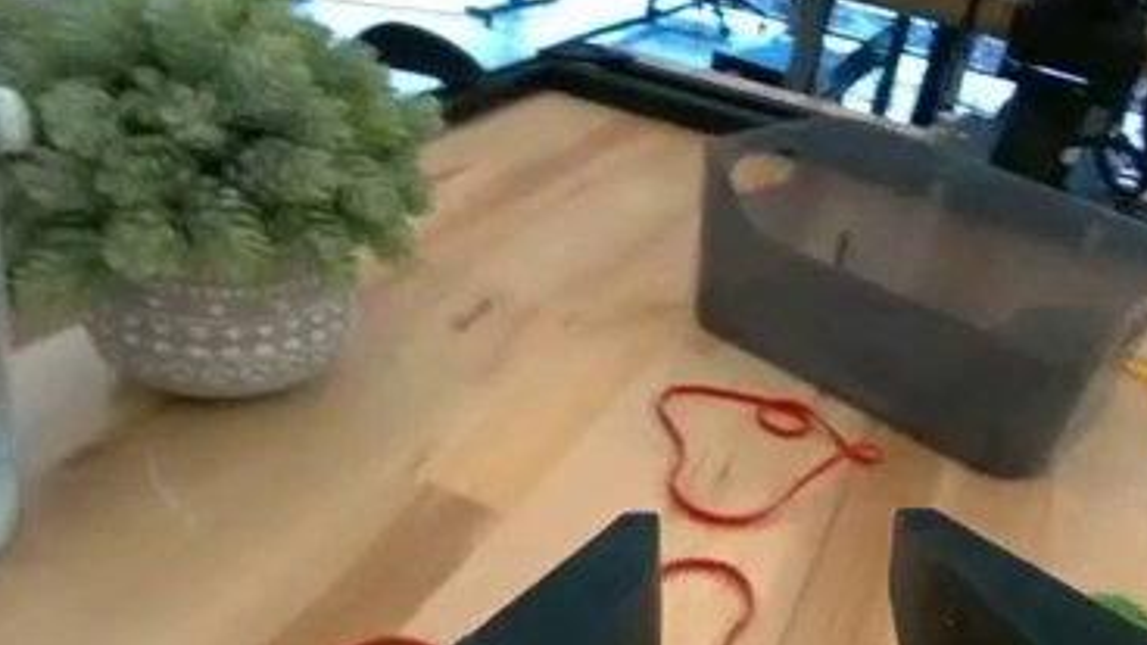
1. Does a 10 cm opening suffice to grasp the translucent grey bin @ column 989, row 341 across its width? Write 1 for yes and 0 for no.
0
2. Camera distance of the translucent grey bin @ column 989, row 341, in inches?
15.3
